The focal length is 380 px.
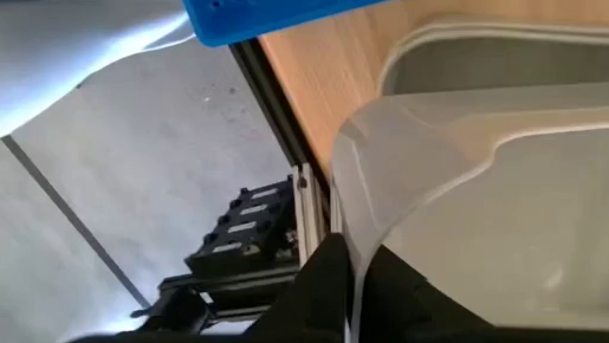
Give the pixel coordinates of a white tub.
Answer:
(503,183)

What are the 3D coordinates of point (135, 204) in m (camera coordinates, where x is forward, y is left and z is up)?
(1.759, 0.774, -0.150)

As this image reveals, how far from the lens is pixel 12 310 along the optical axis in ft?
8.74

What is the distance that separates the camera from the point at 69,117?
5.221 feet

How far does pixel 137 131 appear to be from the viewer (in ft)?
5.04

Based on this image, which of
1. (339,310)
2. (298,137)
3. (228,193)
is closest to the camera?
(339,310)

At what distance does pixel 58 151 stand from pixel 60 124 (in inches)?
6.34

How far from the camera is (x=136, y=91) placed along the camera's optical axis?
1.44m

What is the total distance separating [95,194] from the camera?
5.903 ft

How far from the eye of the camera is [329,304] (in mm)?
64

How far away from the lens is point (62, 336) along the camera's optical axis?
2688 mm

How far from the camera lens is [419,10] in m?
0.25

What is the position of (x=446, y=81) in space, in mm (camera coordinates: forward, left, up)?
(262, -98, 62)

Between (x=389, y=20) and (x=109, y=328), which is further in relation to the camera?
(x=109, y=328)

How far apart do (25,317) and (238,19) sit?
3.31m

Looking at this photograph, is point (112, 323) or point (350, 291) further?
point (112, 323)

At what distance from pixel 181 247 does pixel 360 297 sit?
188.9 cm

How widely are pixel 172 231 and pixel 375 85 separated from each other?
168.9cm
